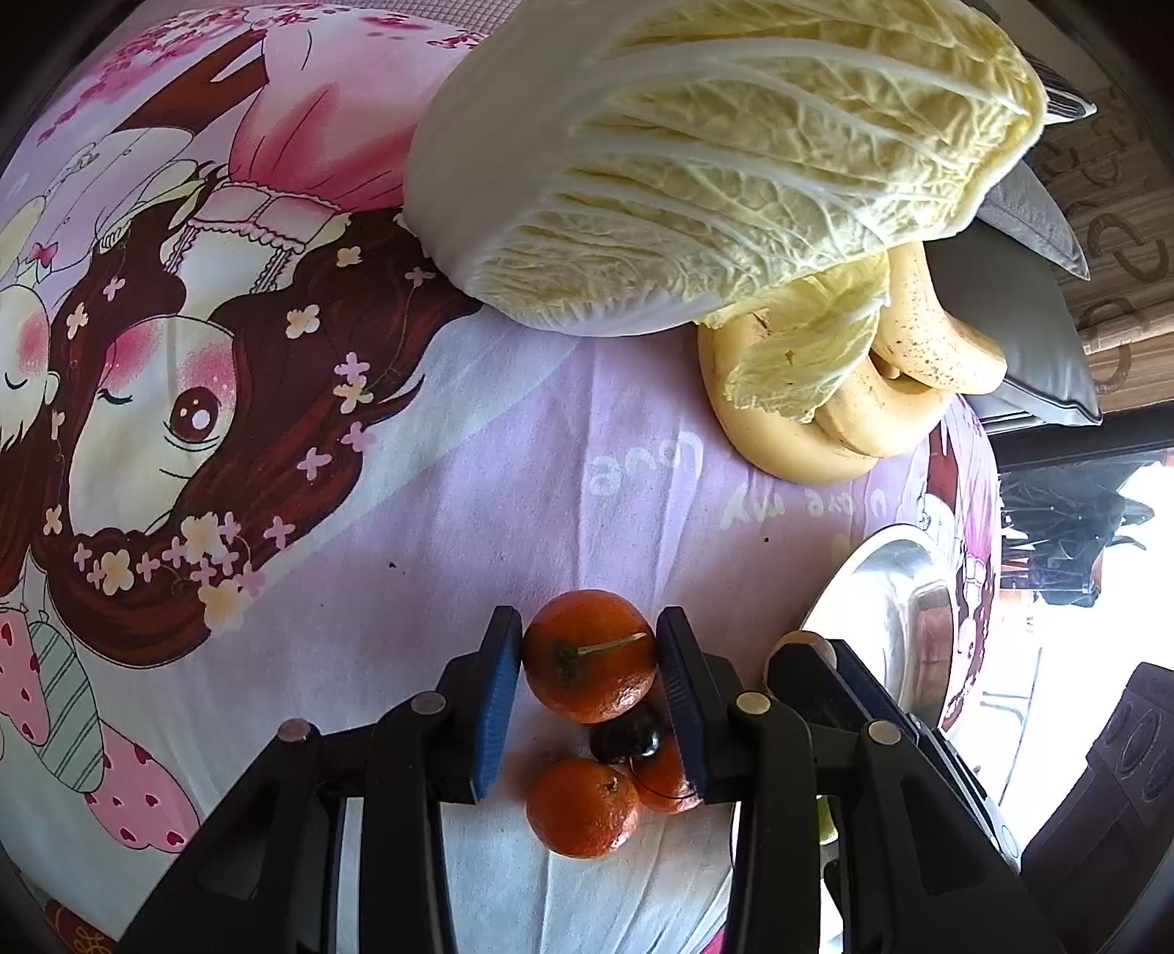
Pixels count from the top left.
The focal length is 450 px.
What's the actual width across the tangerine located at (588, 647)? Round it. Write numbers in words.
three centimetres
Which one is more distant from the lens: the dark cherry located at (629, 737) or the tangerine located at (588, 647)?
the dark cherry
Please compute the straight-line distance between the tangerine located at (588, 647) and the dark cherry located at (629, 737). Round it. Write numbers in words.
six centimetres
